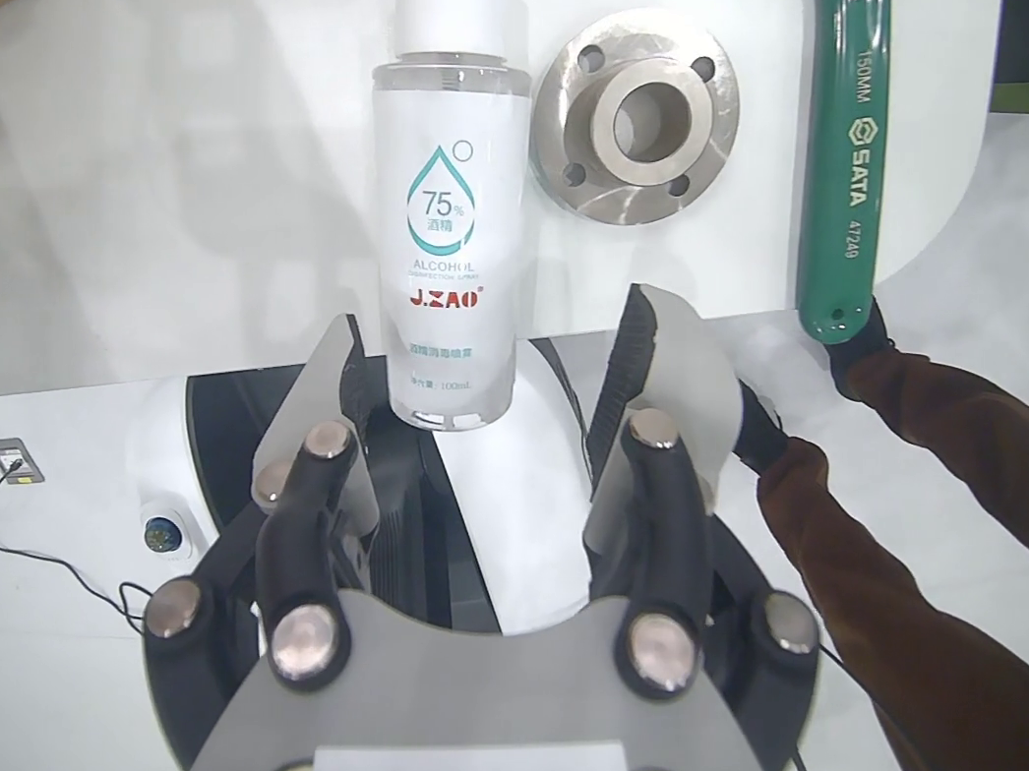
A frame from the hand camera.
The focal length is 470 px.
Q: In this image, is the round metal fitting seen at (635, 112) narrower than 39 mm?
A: No
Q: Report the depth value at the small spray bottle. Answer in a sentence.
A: The small spray bottle is at a depth of 103 mm.
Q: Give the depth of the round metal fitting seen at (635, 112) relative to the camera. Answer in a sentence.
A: The distance between the camera and the round metal fitting seen at (635, 112) comes out to 121 mm.
